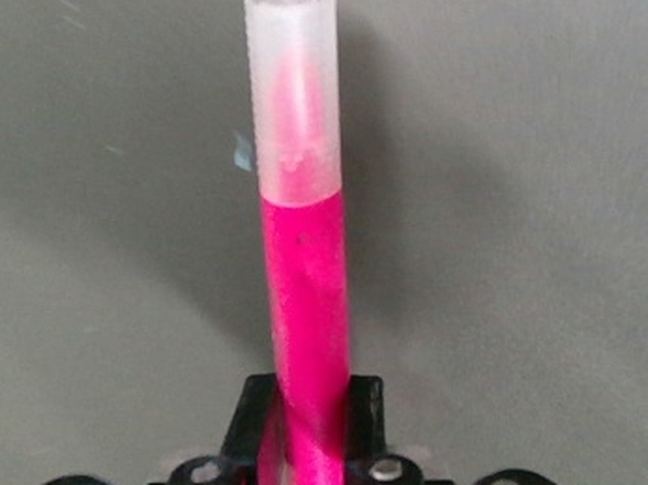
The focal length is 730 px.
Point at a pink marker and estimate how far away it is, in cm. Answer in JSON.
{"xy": [291, 23], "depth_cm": 11.7}
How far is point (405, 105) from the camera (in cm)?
15.2
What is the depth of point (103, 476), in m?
0.223
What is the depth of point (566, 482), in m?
0.179
